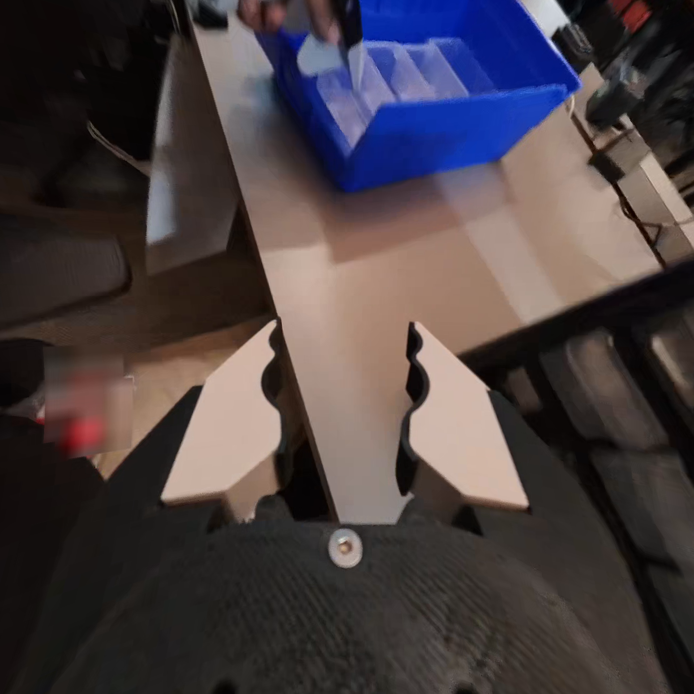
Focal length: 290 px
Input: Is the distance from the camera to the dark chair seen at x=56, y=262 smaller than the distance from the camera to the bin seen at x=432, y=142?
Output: Yes
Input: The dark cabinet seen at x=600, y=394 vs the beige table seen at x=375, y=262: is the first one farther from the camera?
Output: No
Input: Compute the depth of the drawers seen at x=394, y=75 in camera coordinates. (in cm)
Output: Approximately 37.5 centimeters.
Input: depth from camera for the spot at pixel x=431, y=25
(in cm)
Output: It's 38.8 centimeters away.
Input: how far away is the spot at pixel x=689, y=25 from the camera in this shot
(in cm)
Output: It's 117.5 centimeters away.
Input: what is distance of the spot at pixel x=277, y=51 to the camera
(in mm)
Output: It's 288 millimeters away.
